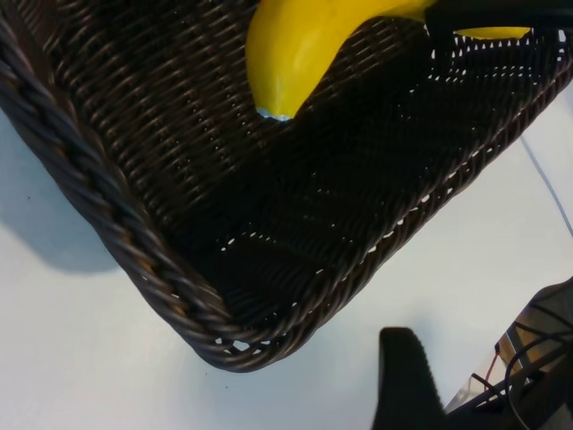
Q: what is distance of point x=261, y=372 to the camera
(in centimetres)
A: 22 centimetres
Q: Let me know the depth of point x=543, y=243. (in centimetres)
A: 34 centimetres
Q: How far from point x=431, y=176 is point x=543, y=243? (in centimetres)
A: 24 centimetres
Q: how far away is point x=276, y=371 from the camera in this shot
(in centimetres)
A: 22 centimetres
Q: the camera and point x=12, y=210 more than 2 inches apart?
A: yes
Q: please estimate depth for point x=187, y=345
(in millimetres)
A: 191 millimetres
